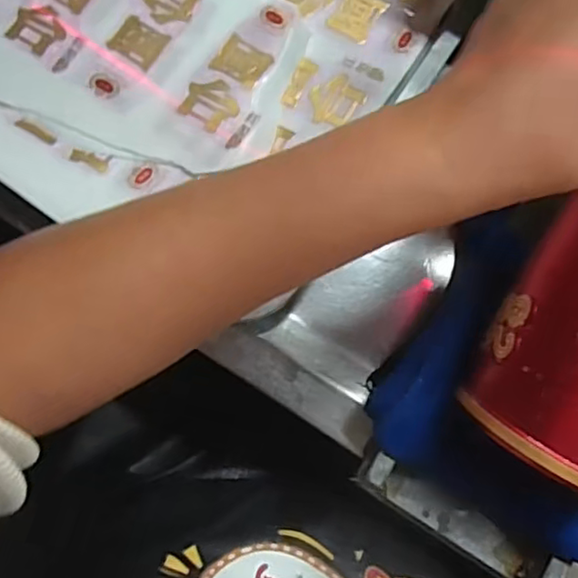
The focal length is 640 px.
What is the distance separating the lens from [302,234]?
0.21 meters

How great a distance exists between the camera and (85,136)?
0.37m

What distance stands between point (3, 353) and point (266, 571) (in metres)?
0.15

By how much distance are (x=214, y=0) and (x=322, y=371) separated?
9.05 inches

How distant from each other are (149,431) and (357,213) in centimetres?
30.1

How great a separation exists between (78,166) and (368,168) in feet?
0.68

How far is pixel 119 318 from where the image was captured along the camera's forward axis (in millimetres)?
220

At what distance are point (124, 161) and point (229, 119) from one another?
64 mm

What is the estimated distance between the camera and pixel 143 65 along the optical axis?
0.37 metres

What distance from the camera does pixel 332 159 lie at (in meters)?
0.21

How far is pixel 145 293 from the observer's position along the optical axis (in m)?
0.21

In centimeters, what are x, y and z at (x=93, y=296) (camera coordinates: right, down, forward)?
(-6.4, 0.2, 21.3)

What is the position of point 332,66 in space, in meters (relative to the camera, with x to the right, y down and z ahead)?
(0.026, -0.133, 0.372)

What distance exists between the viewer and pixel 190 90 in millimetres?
369

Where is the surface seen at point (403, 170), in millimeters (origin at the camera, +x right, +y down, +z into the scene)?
(36, -38, 200)

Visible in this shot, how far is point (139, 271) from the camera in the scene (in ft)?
0.69

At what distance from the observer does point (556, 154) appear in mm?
191
